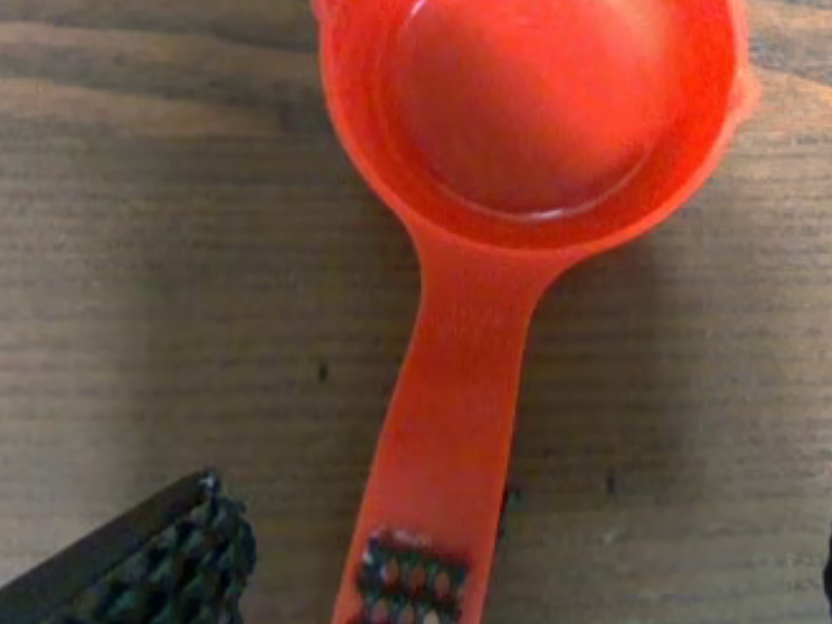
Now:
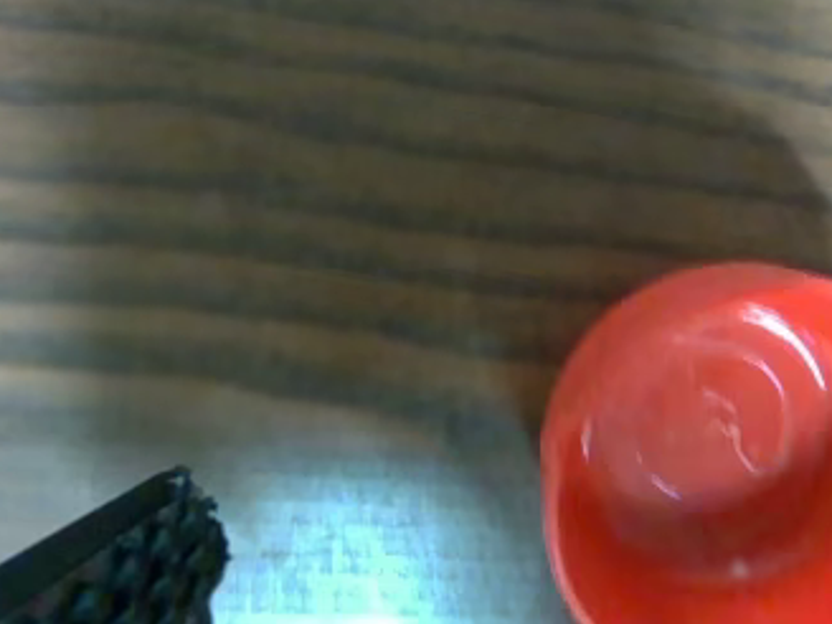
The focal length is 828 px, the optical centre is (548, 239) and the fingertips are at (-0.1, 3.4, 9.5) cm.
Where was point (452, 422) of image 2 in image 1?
[284, 110]
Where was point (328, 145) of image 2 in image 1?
out of view
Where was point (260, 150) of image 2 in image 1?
out of view
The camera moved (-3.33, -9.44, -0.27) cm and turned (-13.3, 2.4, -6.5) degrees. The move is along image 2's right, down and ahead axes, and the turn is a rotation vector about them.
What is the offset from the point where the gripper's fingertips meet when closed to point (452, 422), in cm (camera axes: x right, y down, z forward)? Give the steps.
In image 1: (284, 110)
Lens distortion: small
With the camera's turn undone = (284, 110) rotated by (13.3, -2.4, 6.5) degrees = (254, -136)
Shift in y = -136 - 422 = -558 px
Pixels from centre = -136 - 239 = -375 px
Depth = (focal length * move down - pixels from centre * move ahead) / shift = (828 * (-9.44) - (-375) * (-0.27)) / (-558) = (-7816.32 - 101.25) / (-558) = -7917.57 / (-558) = 14.2 cm
Right of the camera = (x - centre x) * depth / focal length = (452 - 548) * 14.2 / 828 = -1.6 cm
Down from the camera = (y - centre y) * depth / focal length = (422 - 239) * 14.2 / 828 = 3.1 cm
From the fingertips = (right, down, depth) - fingertips = (-1.6, 3.1, 14.2) - (-0.1, 3.4, 9.5) = (-1.5, -0.3, 4.7) cm
Is that point where the fingertips would close? no
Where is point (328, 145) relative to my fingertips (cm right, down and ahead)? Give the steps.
In image 1: out of view, so can't triangulate
Estimated depth ~ 13.7 cm
Right of the camera = (x - centre x) * depth / focal length = (328 - 548) * 13.7 / 828 = -3.6 cm
Down from the camera = (y - centre y) * depth / focal length = (145 - 239) * 13.7 / 828 = -1.6 cm
From the fingertips = (right, down, depth) - fingertips = (-3.6, -1.6, 13.7) - (-0.1, 3.4, 9.5) = (-3.5, -5.0, 4.2) cm
Is that point where the fingertips would close? no
